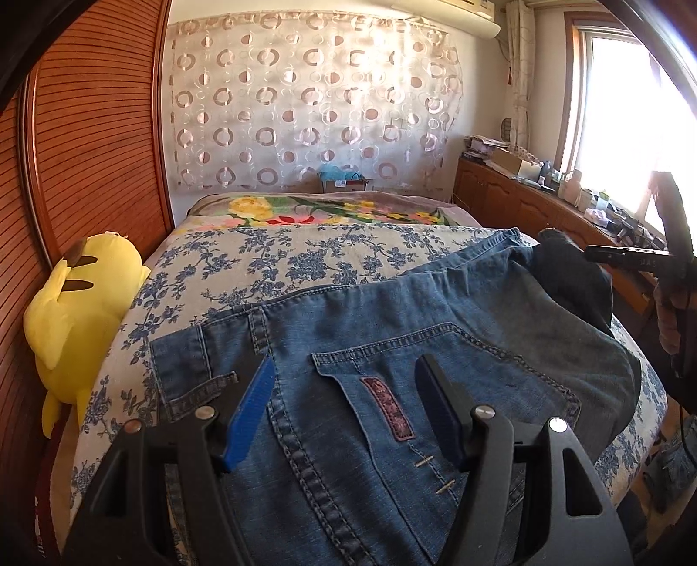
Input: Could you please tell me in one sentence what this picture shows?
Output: A pair of blue jeans is spread out on a bed with a floral cover, seen from a gripper's camera, with a yellow plush toy to the left and a cluttered wooden cabinet by the window.
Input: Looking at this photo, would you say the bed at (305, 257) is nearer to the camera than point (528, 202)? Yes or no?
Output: Yes.
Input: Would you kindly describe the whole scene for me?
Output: The view is of a bedroom, with blue denim jeans lying across a white bed cover patterned with blue flowers and dark gripper jaws in the foreground. A yellow plush toy sits on the left beside reddish-brown wooden panels, and another dark gripper reaches in from the right, holding part of the fabric. In the background are a curtain patterned with circles, a bright window and a wooden cabinet covered with assorted items.
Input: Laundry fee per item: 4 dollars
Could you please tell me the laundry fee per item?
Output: 4 dollars
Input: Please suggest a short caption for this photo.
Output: Jeans laid out on a floral bed
